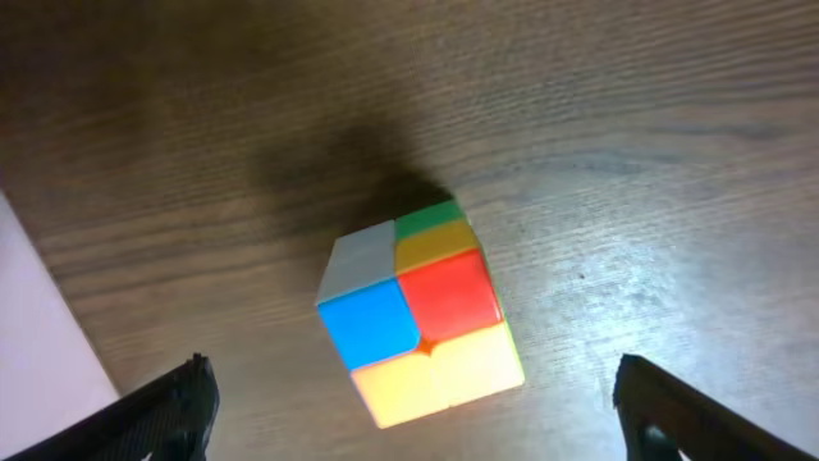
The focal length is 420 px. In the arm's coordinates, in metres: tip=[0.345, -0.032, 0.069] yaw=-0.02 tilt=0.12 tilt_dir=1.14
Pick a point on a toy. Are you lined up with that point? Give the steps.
Toy: pixel (411, 313)
Spot straight below the gripper: (401, 319)
Gap right in the picture: about 0.003 m
Gap up in the picture: about 0.002 m
Picture right, in the arm's axes = (cos(yaw), sin(yaw)) = (cos(-0.02), sin(-0.02)) = (1.000, -0.020)
Picture up, in the arm's axes = (-sin(yaw), cos(yaw)) = (0.020, 1.000)
Move = gap right * picture right + gap up * picture up = 0.003 * (1.000, -0.020) + 0.002 * (0.020, 1.000) = (0.003, 0.002) m
Goal = tip + move = (0.345, -0.032) + (0.003, 0.002) = (0.348, -0.030) m
Distance to move = sqrt(0.003^2 + 0.002^2) = 0.004 m
Lined up (within 0.02 m)? 0.004 < 0.02, so yes
